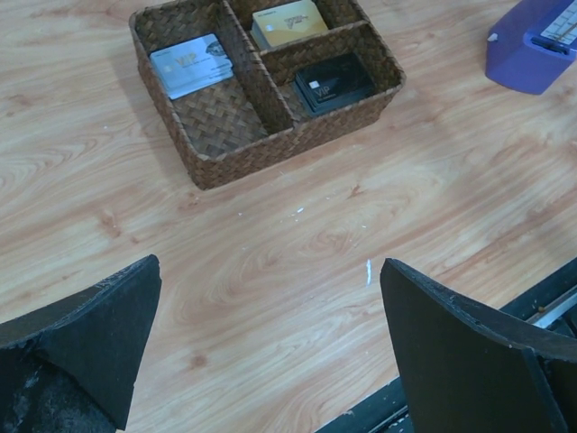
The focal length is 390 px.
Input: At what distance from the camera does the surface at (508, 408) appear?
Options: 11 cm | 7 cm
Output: 7 cm
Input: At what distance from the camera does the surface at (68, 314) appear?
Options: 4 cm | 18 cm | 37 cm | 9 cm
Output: 9 cm
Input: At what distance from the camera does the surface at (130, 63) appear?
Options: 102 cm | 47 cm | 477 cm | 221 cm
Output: 47 cm
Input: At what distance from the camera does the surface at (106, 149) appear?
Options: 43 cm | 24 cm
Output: 43 cm
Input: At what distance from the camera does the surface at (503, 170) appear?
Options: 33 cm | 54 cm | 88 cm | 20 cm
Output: 54 cm
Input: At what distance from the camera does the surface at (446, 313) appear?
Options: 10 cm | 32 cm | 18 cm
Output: 10 cm
